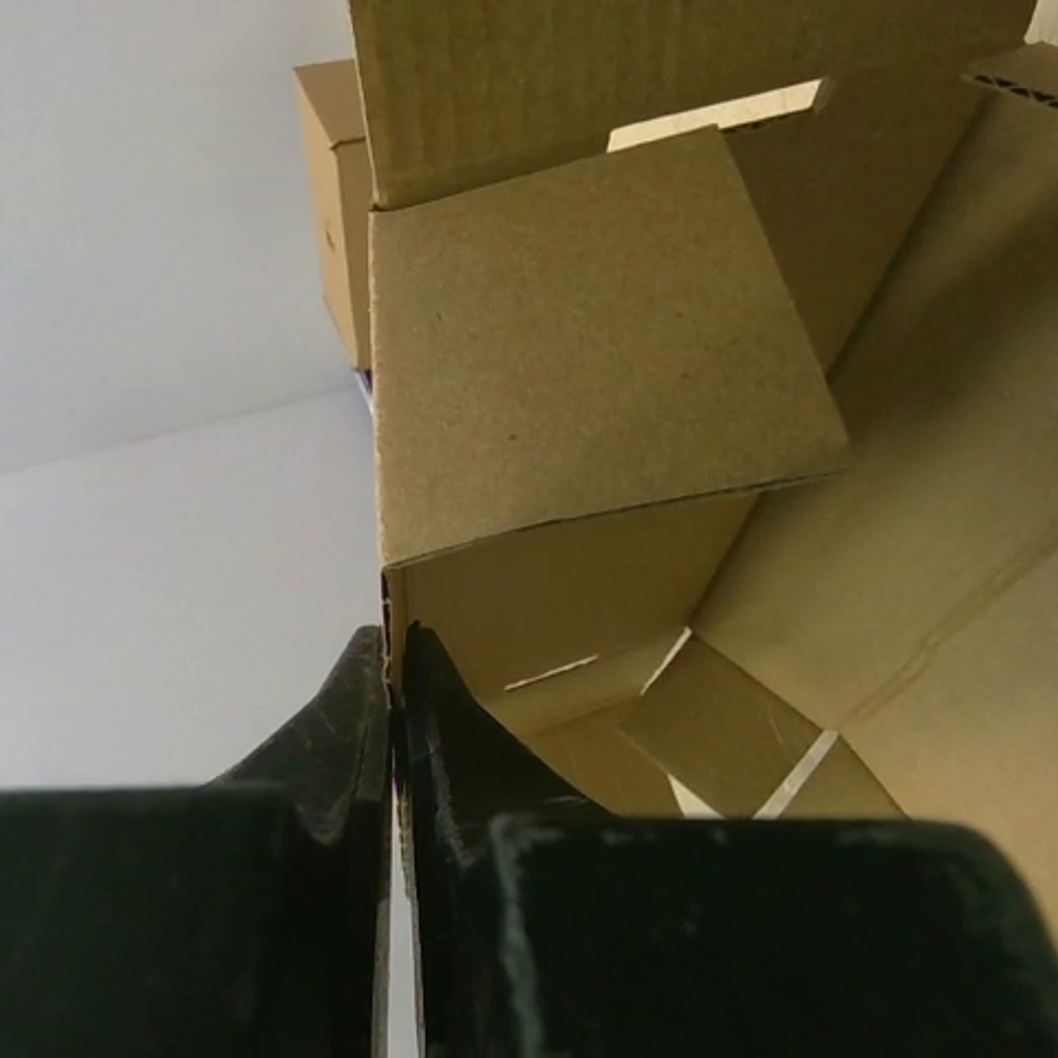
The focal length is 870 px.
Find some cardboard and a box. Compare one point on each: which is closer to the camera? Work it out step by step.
Cardboard: at (331, 109), depth ~ 51.8 cm
Box: at (605, 331), depth ~ 11.0 cm
Comparison: 11.0 < 51.8
Closer to the camera: box
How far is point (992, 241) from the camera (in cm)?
14.8
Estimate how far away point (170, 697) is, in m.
0.871
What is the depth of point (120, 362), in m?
0.830
